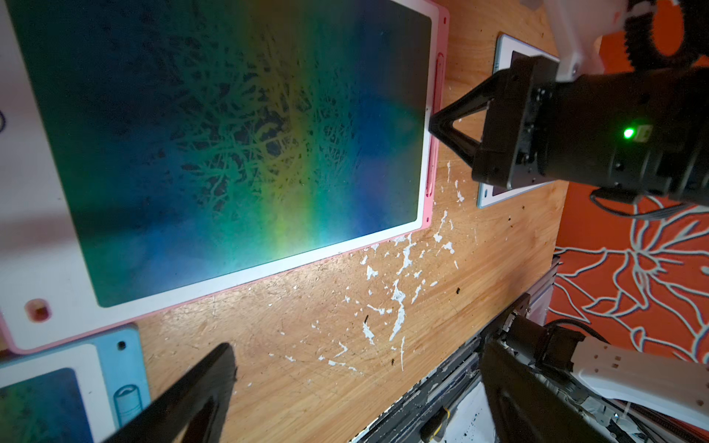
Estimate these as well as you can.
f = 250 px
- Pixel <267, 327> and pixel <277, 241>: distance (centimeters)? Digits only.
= 6.2
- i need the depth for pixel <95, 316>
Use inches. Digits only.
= 4.8
